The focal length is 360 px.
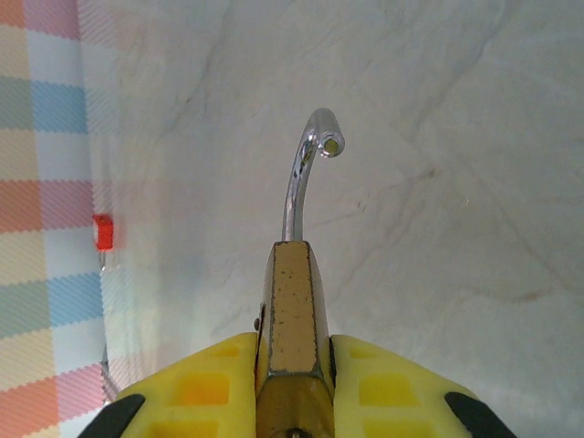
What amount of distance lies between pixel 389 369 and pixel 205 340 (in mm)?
264

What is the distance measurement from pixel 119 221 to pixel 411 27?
1.522 ft

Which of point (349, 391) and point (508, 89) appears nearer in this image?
point (349, 391)

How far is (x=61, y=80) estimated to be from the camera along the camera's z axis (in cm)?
64.5

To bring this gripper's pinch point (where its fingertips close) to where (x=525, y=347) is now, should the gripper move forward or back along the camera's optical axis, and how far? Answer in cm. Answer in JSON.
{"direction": "forward", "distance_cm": 2.5}

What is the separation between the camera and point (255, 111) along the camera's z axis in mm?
226

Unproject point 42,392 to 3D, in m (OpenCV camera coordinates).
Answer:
(-0.429, 0.302, 0.621)

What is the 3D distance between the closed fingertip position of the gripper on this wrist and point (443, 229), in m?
0.08

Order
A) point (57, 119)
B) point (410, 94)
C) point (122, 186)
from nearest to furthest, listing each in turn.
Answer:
point (410, 94), point (122, 186), point (57, 119)

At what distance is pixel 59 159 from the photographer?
0.64 m

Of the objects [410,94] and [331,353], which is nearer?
[331,353]

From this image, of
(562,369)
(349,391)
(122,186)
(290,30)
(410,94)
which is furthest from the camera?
(122,186)

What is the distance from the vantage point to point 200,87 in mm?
283

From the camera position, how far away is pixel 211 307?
0.29 meters

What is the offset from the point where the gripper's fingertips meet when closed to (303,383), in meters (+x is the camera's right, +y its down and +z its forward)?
(0.001, -0.008, -0.034)

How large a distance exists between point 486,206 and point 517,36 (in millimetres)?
55

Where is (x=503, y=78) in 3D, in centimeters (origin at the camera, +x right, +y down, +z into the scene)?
(7.1, -4.7, 11.7)

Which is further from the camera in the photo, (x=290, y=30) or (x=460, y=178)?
(x=290, y=30)

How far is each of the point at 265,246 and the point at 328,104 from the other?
0.10 m

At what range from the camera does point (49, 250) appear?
24.80 inches

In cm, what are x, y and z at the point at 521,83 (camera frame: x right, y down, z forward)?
(7.4, -4.4, 11.3)

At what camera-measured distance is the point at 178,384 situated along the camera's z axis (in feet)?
0.22

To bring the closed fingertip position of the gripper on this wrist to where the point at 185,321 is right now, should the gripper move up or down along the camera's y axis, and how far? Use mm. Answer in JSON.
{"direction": "down", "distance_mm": 61}

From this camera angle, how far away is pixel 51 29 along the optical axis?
638 millimetres

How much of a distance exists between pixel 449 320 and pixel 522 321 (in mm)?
26

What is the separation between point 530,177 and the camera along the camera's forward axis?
0.11m

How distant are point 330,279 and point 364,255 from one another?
27mm
